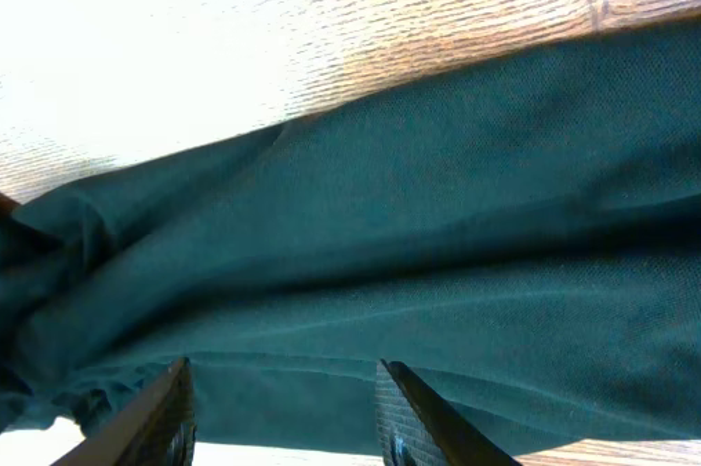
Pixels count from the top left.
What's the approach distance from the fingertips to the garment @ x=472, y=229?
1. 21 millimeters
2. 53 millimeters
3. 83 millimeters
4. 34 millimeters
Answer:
3
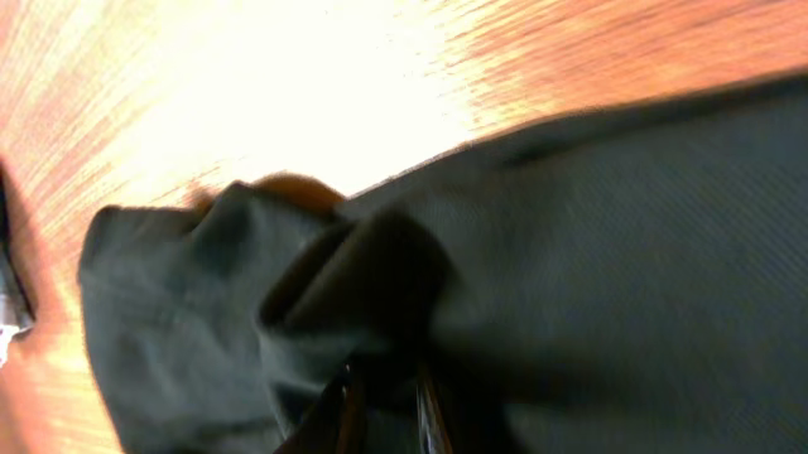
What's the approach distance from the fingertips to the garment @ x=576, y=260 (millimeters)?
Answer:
13 millimeters
